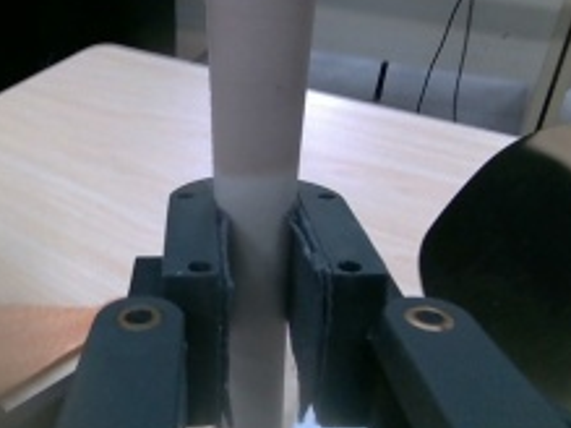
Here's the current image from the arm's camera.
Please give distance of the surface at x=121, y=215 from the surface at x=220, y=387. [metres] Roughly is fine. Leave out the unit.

0.33

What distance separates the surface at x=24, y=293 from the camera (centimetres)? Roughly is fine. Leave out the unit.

32

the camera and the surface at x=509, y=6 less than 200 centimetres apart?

yep

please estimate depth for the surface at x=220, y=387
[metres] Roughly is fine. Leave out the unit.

0.07

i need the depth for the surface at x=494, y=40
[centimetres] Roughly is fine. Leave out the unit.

142

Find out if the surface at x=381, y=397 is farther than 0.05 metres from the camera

yep

